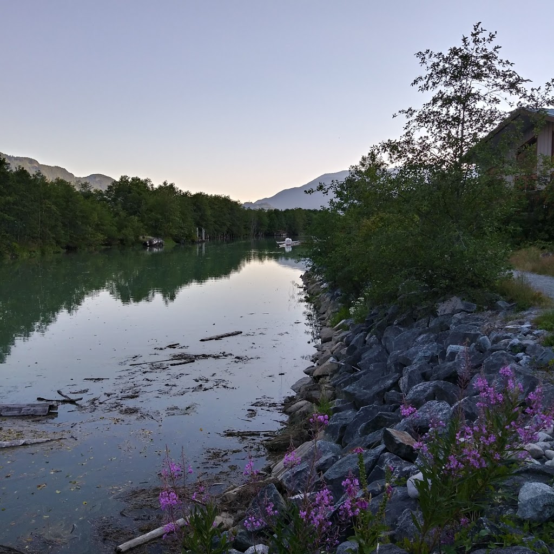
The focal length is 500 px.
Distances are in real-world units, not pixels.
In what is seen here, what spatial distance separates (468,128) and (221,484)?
8300 mm

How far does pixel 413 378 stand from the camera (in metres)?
6.73

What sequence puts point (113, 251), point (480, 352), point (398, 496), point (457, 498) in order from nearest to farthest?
point (457, 498) < point (398, 496) < point (480, 352) < point (113, 251)

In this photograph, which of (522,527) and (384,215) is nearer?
(522,527)

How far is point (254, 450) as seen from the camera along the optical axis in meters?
7.95

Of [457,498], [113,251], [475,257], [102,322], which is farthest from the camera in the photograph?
[113,251]

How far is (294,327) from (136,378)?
7.72m

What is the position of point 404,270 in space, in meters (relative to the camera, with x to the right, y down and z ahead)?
(2.55, -0.13, 9.97)

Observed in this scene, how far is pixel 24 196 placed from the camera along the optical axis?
177ft

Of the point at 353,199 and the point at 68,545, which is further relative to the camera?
the point at 353,199

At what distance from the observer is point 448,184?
382 inches

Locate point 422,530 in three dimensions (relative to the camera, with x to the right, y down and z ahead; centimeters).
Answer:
(82, 144, 283)

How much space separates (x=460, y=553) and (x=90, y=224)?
71.7 meters

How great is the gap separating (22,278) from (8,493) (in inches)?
1163

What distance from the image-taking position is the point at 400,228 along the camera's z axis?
1083 centimetres

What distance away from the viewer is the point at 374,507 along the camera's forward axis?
3963 millimetres

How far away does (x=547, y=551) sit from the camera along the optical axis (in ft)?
9.27

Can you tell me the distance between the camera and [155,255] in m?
62.9

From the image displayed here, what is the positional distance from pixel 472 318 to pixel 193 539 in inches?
264

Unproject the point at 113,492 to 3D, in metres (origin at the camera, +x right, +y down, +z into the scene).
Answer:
(-2.15, 2.83, 6.59)

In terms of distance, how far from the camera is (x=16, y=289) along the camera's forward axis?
2739 cm

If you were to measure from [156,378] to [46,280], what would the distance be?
2326cm

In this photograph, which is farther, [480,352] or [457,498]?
[480,352]
